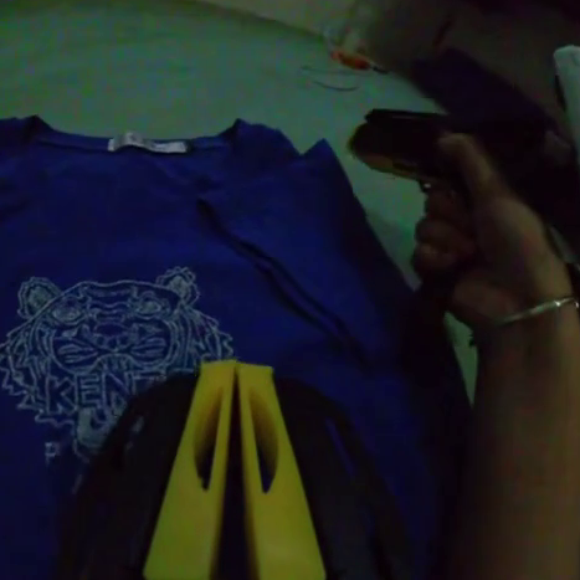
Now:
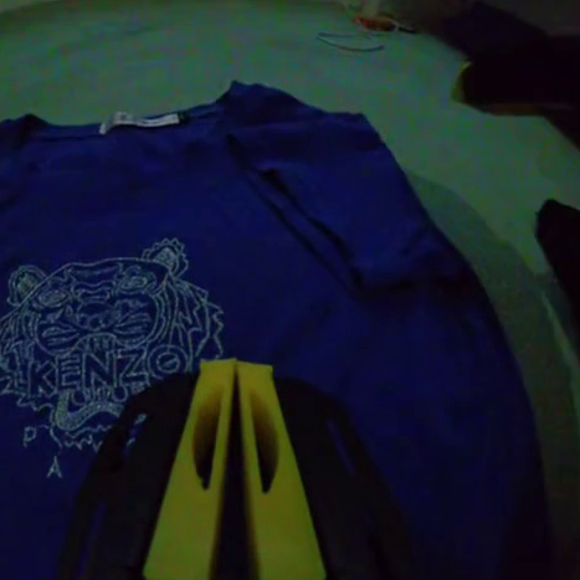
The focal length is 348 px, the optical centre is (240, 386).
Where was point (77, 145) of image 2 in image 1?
[84, 158]
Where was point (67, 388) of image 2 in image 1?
[88, 406]
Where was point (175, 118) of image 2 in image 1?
[182, 147]
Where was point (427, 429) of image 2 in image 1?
[397, 449]
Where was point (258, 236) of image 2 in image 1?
[259, 274]
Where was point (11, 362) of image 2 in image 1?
[27, 376]
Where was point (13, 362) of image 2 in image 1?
[28, 376]
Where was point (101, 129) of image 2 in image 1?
[109, 146]
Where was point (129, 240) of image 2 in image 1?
[142, 265]
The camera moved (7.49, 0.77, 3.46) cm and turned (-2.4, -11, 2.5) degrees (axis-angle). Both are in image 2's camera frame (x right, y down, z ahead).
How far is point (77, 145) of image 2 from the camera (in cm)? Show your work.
Match in image 1: (84, 158)
Lens distortion: too large to triangulate
Estimated depth: about 38.3 cm
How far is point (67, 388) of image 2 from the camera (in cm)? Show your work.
Match in image 1: (88, 406)
Lens distortion: too large to triangulate
Estimated depth: about 28.6 cm
